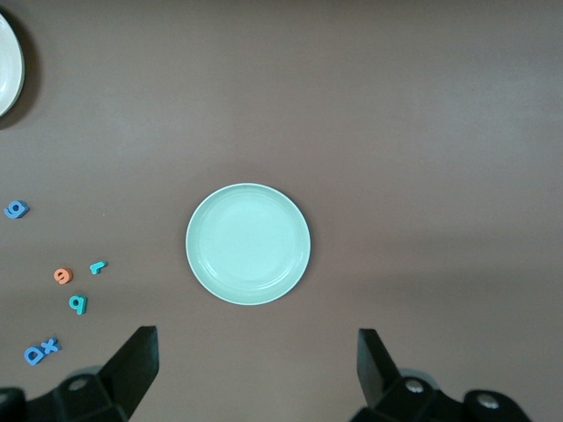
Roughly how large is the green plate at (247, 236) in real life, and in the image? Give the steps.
Actual size ≈ 19.8 cm
Edge pixels: (186, 243), (310, 243)
Apparent size = 310 - 186 = 124 px
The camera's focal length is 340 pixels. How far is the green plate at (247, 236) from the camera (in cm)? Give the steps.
Depth = focal length · actual size / apparent size = 340 · 19.8 / 124 = 54.3 cm
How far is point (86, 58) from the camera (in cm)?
53.4
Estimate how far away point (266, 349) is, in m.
0.588
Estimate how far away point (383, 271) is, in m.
0.565
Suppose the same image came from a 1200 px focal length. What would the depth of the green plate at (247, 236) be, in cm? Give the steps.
Depth = focal length · actual size / apparent size = 1200 · 19.8 / 124 = 191.6 cm
